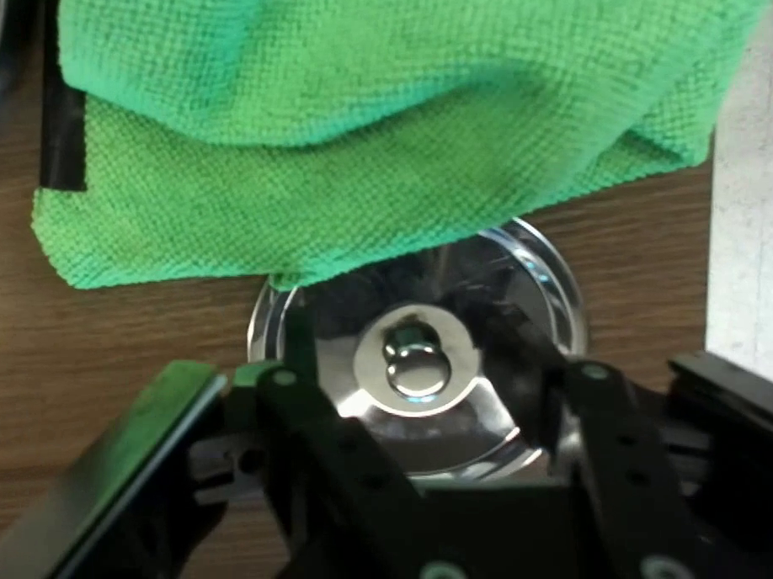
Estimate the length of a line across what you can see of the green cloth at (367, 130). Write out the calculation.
Real size ≈ 16.2 cm
Opposite edges: (86, 130), (711, 130)
Size in pixels = 711 - 86 = 625 px
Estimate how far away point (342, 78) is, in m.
0.143
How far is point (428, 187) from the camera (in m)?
0.153
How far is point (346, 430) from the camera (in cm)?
10.8
